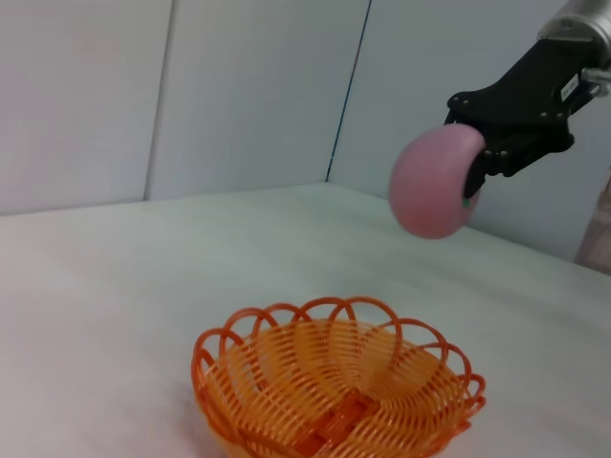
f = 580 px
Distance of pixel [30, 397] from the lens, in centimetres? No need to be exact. 26 centimetres
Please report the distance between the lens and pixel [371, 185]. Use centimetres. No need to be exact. 84 centimetres
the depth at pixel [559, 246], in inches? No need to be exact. 29 inches
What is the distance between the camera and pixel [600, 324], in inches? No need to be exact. 21 inches
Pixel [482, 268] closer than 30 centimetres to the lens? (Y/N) N
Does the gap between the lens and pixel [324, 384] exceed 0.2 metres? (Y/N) Y
